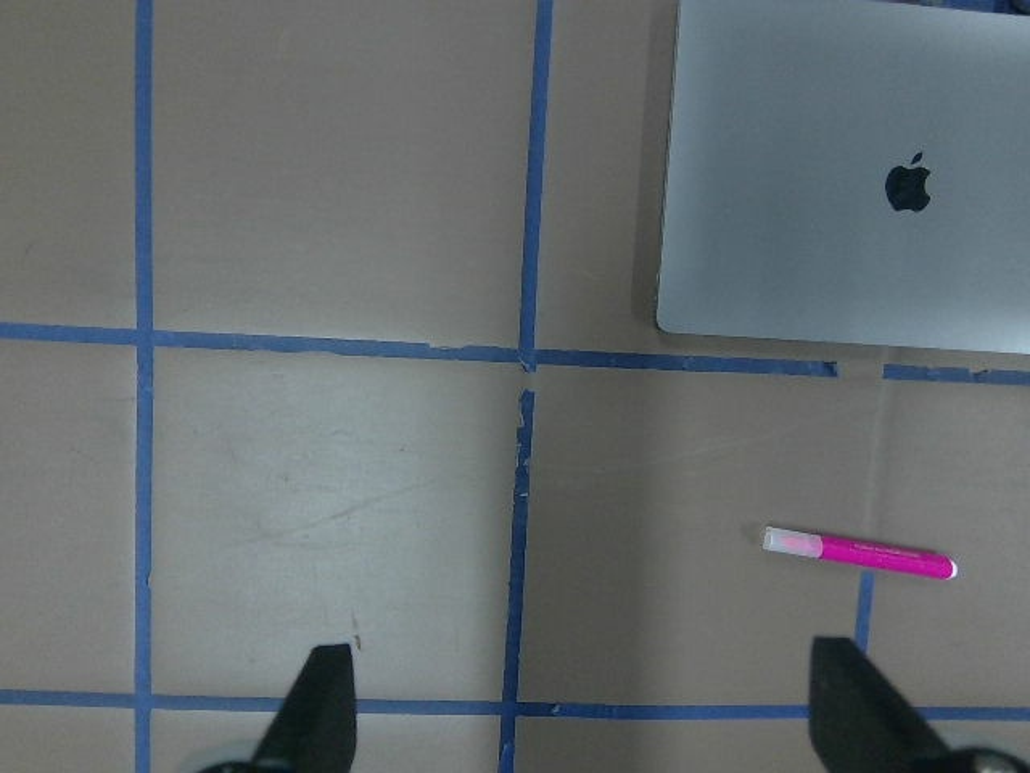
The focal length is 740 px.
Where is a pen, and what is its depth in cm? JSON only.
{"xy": [860, 553], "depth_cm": 49.7}
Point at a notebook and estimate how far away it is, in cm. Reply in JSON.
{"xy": [852, 176], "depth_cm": 47.0}
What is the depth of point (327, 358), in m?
0.469
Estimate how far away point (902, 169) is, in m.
0.472
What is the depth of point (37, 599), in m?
0.474
